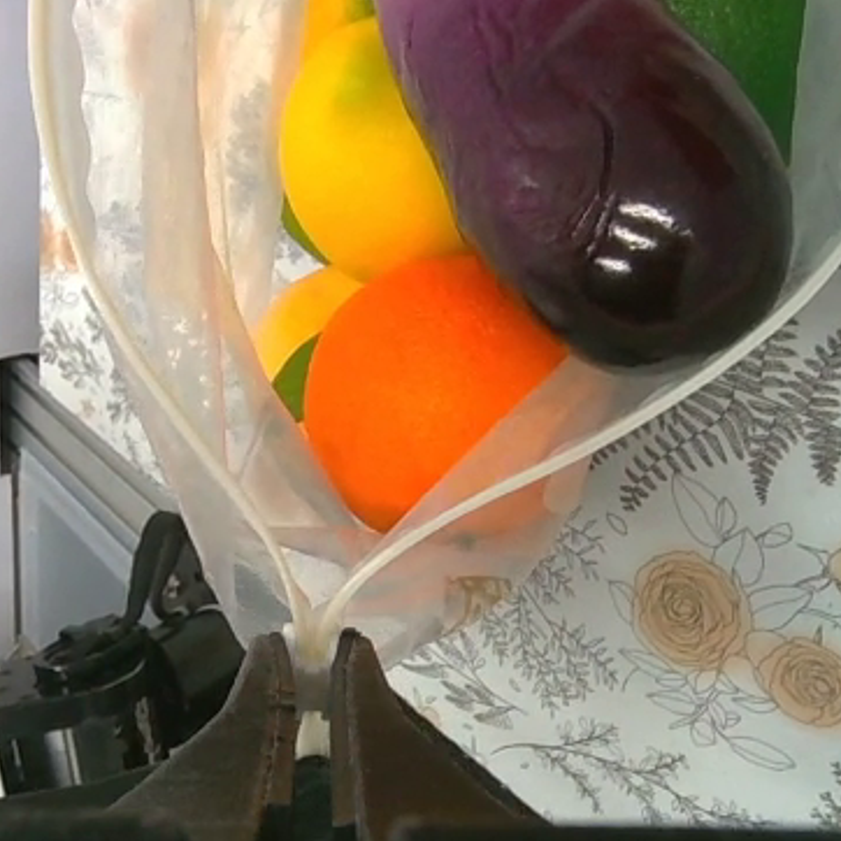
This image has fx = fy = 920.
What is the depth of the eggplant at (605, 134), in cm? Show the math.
Physical size ≈ 4.4 cm
Edge pixels: (455, 202), (732, 77)
Size in the image = √((732 - 455)² + (202 - 77)²) = 304 px
Depth = focal length × physical size / size in the image = 920 × 4.4 / 304 = 13.3 cm
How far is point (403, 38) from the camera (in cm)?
14.9
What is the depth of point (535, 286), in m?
0.14
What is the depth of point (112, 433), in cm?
56.1
